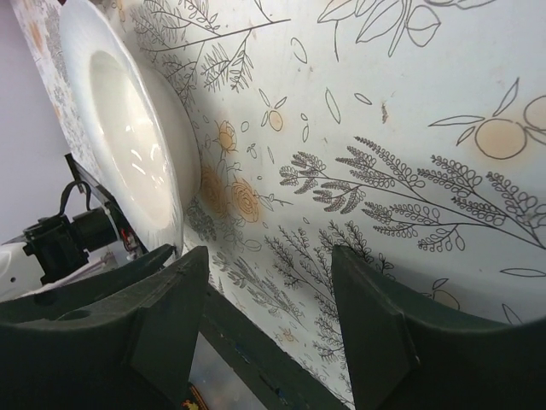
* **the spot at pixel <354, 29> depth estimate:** 10.3 cm
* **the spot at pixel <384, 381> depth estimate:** 8.0 cm
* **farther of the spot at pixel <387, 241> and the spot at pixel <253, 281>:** The spot at pixel <253, 281>
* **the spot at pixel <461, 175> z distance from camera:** 9.6 cm
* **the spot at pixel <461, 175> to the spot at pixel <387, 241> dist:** 3.9 cm
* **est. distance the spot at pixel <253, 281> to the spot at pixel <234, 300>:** 5.6 cm
